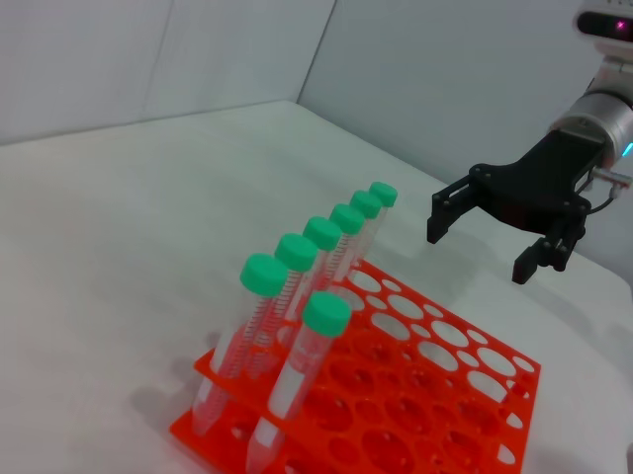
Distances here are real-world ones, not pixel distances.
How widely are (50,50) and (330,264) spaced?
1.043 feet

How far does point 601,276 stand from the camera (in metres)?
0.826

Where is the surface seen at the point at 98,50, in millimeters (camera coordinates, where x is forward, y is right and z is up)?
(554, -193, 173)

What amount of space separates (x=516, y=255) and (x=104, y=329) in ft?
1.831

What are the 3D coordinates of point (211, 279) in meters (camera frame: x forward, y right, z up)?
(0.458, -0.075, -0.030)

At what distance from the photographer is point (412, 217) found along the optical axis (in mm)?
745

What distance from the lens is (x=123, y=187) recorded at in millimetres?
528

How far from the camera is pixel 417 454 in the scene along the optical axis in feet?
1.056

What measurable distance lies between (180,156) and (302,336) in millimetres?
403

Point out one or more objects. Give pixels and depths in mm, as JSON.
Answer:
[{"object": "rack", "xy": [517, 366], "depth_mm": 438}]

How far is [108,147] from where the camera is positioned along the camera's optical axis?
58.3cm

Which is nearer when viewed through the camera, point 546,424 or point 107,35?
point 546,424

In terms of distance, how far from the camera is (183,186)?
0.575 metres

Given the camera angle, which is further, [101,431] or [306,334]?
[101,431]

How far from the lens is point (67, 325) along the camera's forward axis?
0.361 meters

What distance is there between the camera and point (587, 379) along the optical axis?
558mm

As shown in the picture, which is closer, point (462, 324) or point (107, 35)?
point (462, 324)

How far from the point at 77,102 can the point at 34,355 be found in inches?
12.13
